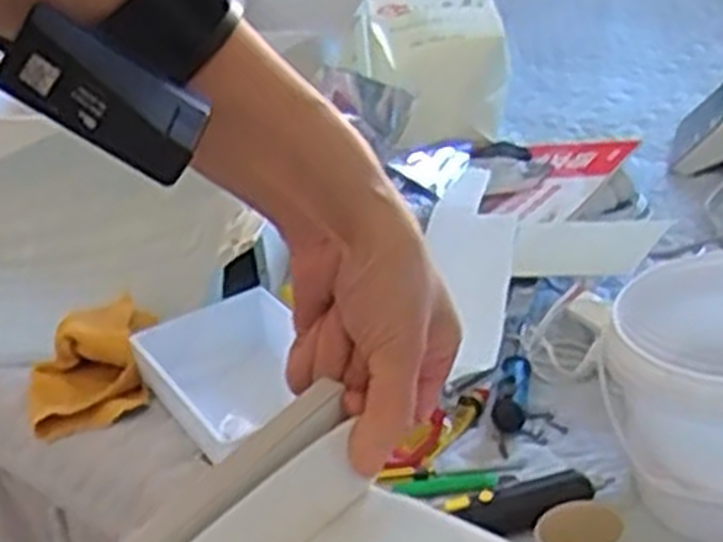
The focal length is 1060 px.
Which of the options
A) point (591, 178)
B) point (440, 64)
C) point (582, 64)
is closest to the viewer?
point (591, 178)

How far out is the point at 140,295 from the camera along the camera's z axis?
1.219 metres

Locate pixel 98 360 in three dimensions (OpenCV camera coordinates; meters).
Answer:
(-0.258, 0.088, 1.049)

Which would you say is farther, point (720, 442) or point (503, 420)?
point (503, 420)

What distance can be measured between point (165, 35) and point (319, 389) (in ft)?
0.515

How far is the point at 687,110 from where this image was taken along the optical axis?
1.459m

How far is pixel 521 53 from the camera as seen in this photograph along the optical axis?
1714mm

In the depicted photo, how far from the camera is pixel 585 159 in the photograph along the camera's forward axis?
1299 mm

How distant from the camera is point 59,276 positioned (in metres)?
1.285

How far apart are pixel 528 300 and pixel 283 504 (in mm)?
677

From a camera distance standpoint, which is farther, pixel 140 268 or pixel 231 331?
pixel 140 268

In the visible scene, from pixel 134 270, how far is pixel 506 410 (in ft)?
1.768

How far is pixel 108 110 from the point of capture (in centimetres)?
36.5

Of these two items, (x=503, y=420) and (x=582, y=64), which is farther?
(x=582, y=64)

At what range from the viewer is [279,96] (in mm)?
414

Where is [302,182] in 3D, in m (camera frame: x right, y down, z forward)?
(-0.023, -0.035, 0.419)

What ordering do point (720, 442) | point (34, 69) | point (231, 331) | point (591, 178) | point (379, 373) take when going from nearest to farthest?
point (34, 69), point (379, 373), point (720, 442), point (231, 331), point (591, 178)

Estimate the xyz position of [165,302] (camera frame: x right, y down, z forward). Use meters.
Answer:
(-0.229, 0.037, 1.244)

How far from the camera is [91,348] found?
1.045 meters

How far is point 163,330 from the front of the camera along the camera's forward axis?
1035 millimetres

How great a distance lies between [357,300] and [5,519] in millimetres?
806

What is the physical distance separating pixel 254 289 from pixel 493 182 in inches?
15.45

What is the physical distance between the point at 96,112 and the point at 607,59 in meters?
1.398
